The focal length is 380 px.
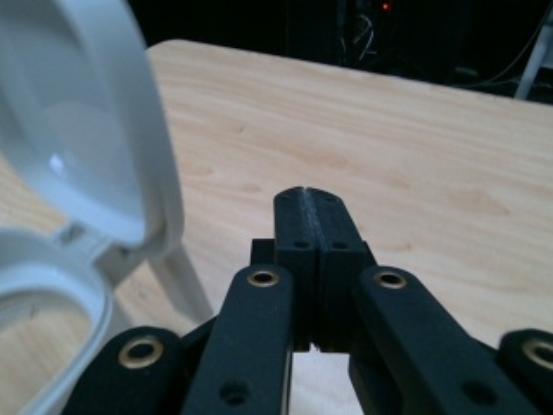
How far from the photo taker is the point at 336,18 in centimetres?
146.2

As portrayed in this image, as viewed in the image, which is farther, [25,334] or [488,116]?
[488,116]

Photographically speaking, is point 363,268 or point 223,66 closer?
point 363,268

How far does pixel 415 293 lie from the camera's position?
68mm

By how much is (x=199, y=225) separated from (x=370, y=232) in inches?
4.70

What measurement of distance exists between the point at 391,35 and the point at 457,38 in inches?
17.21

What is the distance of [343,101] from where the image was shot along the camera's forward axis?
39.3 cm

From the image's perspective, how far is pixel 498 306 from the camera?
205 mm

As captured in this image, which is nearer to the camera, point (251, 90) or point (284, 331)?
point (284, 331)

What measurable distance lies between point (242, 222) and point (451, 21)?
151.6cm

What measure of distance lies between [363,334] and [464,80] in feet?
7.05

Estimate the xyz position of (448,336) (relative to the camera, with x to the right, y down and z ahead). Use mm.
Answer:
(26, 20, 57)

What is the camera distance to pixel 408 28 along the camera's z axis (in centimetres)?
165.9

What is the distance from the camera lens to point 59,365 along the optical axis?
19.9 centimetres

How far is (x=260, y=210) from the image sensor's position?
0.28 m

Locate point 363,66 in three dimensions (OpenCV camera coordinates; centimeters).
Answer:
(44.4, -71.8, 191.1)

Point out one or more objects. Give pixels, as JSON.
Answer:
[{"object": "open lid", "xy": [56, 113]}]

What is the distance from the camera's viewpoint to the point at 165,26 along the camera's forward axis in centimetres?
126.9
